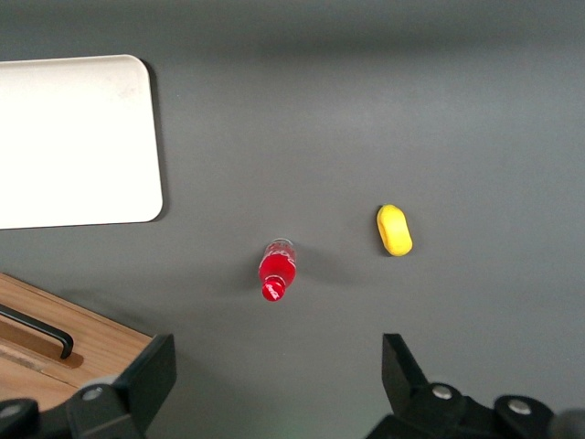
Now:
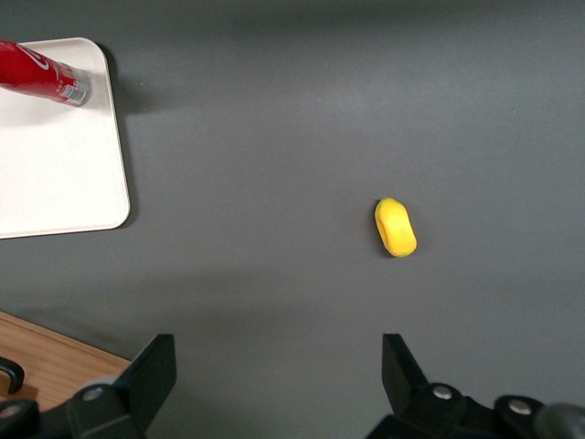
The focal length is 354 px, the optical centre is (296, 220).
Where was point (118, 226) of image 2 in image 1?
[151, 219]
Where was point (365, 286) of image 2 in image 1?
[365, 281]
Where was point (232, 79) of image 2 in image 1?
[258, 95]
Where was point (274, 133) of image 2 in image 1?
[292, 144]
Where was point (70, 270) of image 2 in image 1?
[107, 256]
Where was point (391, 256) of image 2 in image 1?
[390, 255]
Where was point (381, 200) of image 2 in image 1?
[383, 206]
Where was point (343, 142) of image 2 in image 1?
[352, 154]
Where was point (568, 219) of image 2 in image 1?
[545, 229]
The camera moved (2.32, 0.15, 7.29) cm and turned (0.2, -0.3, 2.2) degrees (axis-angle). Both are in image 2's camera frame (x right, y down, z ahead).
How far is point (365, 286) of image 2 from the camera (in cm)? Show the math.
Match in image 1: (365, 281)
Lens distortion: small
With the camera's turn undone = (365, 281) rotated by (-0.2, 0.3, -2.2) degrees = (369, 280)
Disparity in y = 280 - 286 = -6 px, too small to triangulate
Estimated depth: about 53.5 cm
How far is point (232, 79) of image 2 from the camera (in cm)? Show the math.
Match in image 1: (258, 95)
Lens distortion: small
With the camera's turn undone = (258, 95) rotated by (-0.2, 0.3, -2.2) degrees = (255, 98)
Disparity in x = 255 - 232 = 23 px
Pixels from centre = 255 - 296 = -41 px
Depth = (focal length * move right - pixels from centre * move ahead) / disparity = (354 * 2.32 - (-41) * 7.29) / 23 = (821.28 - (-298.89)) / 23 = 1120.17 / 23 = 48.7 cm
